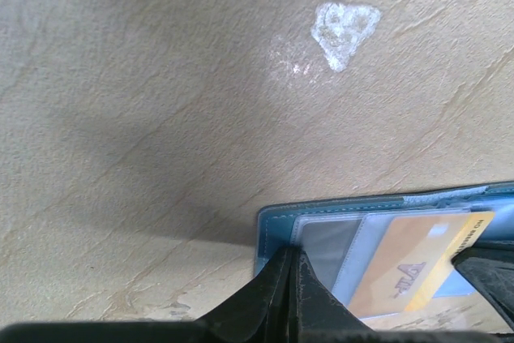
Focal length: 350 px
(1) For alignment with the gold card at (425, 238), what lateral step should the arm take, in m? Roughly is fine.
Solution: 0.06m to the right
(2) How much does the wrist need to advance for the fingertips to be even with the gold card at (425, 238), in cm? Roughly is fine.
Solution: 1cm
